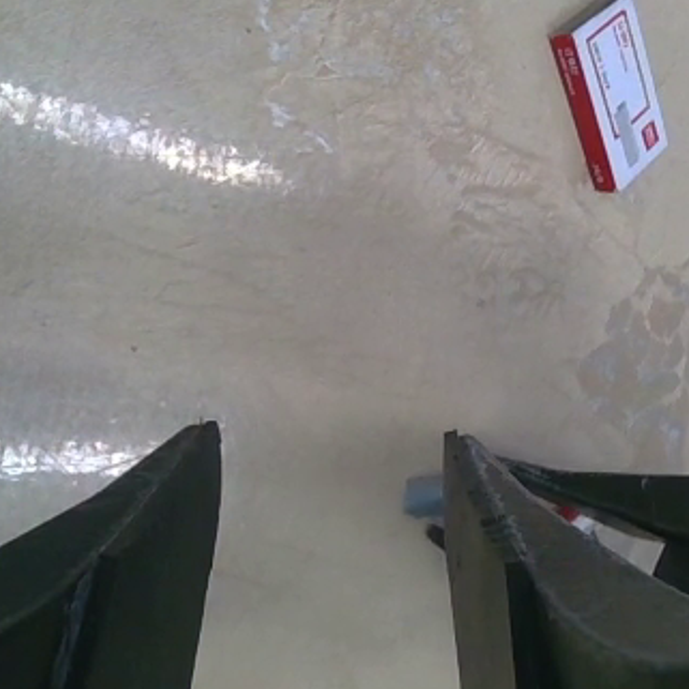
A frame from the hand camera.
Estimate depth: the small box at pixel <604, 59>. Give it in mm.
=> 317
